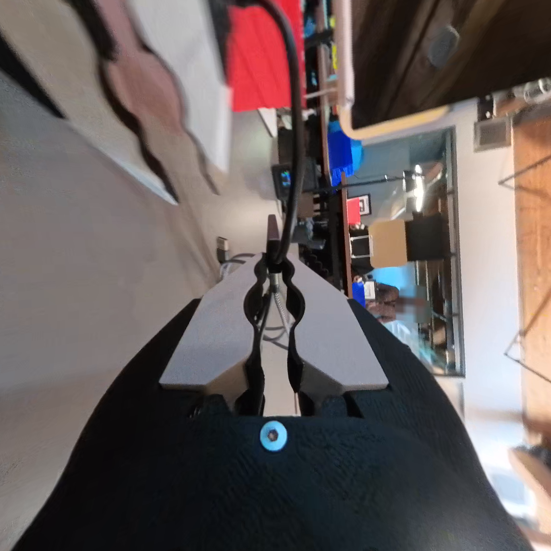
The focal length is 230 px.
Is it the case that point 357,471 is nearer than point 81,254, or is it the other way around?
point 357,471

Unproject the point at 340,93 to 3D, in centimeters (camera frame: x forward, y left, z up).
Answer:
(44.6, -12.5, 35.2)

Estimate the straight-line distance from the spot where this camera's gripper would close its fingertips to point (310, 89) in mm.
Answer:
2408

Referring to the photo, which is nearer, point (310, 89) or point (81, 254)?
point (81, 254)

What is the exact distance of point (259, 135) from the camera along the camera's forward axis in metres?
0.438

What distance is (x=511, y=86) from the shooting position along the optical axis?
46.3cm

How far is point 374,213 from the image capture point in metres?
3.755

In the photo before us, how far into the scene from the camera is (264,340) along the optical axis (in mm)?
407

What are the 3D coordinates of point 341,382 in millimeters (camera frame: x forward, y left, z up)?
(64, -18, -30)

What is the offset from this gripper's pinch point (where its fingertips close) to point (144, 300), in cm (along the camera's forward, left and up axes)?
(2.1, 9.9, -3.2)

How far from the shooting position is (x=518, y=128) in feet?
9.878

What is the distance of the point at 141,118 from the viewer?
179mm

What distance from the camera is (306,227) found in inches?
23.82

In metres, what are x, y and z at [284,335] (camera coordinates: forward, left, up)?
(0.520, -0.020, -0.134)

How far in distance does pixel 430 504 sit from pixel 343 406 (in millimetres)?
22

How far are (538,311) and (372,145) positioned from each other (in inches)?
128.05

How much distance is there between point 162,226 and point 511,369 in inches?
188.86

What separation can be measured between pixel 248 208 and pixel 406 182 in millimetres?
1591

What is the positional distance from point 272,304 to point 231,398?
1.269ft

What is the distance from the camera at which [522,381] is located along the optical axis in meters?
3.231

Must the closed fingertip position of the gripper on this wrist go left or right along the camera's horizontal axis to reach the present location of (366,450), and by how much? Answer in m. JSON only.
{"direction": "right", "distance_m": 0.019}

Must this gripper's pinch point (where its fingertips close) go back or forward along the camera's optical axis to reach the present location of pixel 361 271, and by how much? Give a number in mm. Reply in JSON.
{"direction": "forward", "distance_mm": 2126}

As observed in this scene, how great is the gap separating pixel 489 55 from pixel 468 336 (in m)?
3.997

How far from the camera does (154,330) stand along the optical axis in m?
0.182

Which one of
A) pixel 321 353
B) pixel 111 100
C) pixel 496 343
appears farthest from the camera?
pixel 496 343

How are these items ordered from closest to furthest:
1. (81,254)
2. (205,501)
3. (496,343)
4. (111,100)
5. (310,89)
(205,501) → (111,100) → (81,254) → (310,89) → (496,343)

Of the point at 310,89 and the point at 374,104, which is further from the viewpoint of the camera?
the point at 310,89
